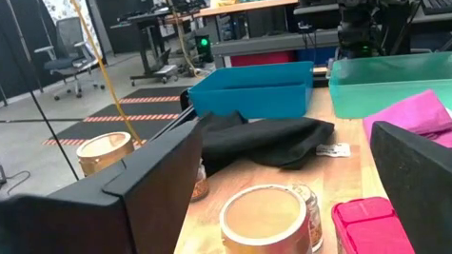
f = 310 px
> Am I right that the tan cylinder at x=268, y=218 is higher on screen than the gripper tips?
No.
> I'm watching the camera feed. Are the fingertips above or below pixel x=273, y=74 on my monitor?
Below.
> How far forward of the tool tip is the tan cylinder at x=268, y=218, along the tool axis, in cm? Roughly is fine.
Around 6 centimeters.
